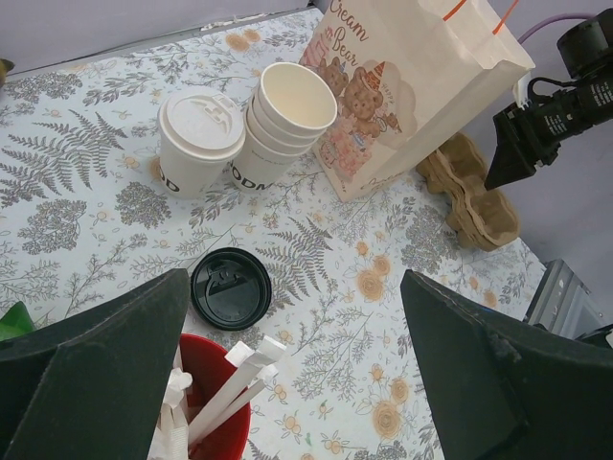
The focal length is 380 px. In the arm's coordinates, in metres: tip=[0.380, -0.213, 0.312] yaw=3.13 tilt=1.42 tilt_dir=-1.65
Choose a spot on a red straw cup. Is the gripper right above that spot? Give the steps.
Red straw cup: at (203, 358)
Going straight down, the gripper lands at: (206, 356)
Gap right in the image ≈ 0.002 m
Gap up in the image ≈ 0.003 m
Image right, in the arm's axes = (cos(yaw), sin(yaw)) = (cos(3.13), sin(3.13)) = (-1.000, 0.012)
Image up, in the arm's axes = (-sin(yaw), cos(yaw)) = (-0.012, -1.000)
Move = gap right × image right + gap up × image up = 0.002 × (-1.000, 0.012) + 0.003 × (-0.012, -1.000) = (-0.002, -0.003) m
Target = tip + move = (0.380, -0.213) + (-0.002, -0.003) = (0.378, -0.216) m
Distance to move = √((-0.002)² + (-0.003)²) = 0.004 m
Lined up (within 0.02 m)? 0.004 < 0.02, so yes
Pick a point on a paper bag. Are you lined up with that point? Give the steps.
Paper bag: at (412, 69)
Going straight down, the gripper lands at: (206, 356)
Gap right in the image ≈ 0.164 m
Gap up in the image ≈ 0.300 m
Image right, in the arm's axes = (cos(yaw), sin(yaw)) = (cos(3.13), sin(3.13)) = (-1.000, 0.012)
Image up, in the arm's axes = (-sin(yaw), cos(yaw)) = (-0.012, -1.000)
Move = gap right × image right + gap up × image up = 0.164 × (-1.000, 0.012) + 0.300 × (-0.012, -1.000) = (-0.168, -0.298) m
Target = tip + move = (0.380, -0.213) + (-0.168, -0.298) = (0.212, -0.511) m
Distance to move = √((-0.168)² + (-0.298)²) = 0.342 m
Lined up (within 0.02 m)? 0.342 ≥ 0.02, so no
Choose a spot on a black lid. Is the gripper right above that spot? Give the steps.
Black lid: at (231, 282)
Going straight down, the gripper lands at: (206, 356)
Gap right in the image ≈ 0.040 m
Gap up in the image ≈ 0.107 m
Image right, in the arm's axes = (cos(yaw), sin(yaw)) = (cos(3.13), sin(3.13)) = (-1.000, 0.012)
Image up, in the arm's axes = (-sin(yaw), cos(yaw)) = (-0.012, -1.000)
Move = gap right × image right + gap up × image up = 0.040 × (-1.000, 0.012) + 0.107 × (-0.012, -1.000) = (-0.041, -0.107) m
Target = tip + move = (0.380, -0.213) + (-0.041, -0.107) = (0.339, -0.320) m
Distance to move = √((-0.041)² + (-0.107)²) = 0.115 m
Lined up (within 0.02 m)? 0.115 ≥ 0.02, so no
